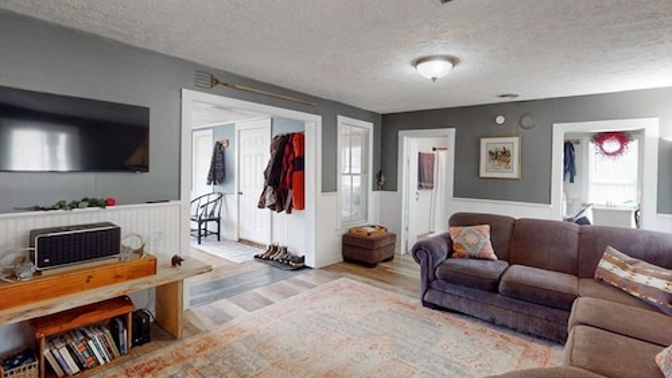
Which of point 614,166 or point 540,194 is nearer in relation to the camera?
point 540,194

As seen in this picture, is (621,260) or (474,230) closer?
(621,260)

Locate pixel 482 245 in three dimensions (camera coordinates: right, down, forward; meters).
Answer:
(1.50, 0.57, 3.24)

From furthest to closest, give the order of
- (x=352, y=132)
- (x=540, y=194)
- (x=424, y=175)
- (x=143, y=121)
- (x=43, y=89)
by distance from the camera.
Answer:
(x=424, y=175) > (x=352, y=132) > (x=540, y=194) > (x=143, y=121) > (x=43, y=89)

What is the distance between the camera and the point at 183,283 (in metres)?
2.93

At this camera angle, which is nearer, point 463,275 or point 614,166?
point 463,275

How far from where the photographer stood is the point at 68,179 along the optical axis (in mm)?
2486

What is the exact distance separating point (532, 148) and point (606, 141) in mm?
2736

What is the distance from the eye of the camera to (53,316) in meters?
2.30

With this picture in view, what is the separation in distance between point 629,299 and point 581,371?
1314 mm

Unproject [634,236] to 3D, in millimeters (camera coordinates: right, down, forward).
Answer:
(2535, 394, 2621)

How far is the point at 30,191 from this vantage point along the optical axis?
235cm

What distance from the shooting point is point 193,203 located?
6.69 m

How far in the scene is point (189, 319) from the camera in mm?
3030

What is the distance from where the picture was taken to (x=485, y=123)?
15.1ft

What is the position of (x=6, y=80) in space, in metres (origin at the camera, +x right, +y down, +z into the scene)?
(-2.14, -0.72, 2.21)

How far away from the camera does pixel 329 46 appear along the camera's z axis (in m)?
2.56

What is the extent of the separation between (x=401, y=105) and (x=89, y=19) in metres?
3.80

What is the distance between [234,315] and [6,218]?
5.83 feet

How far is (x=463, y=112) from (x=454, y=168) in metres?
0.88

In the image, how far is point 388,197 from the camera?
5.60 meters

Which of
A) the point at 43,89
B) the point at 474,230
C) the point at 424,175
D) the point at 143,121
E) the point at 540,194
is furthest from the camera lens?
the point at 424,175

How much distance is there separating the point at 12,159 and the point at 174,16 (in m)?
1.41
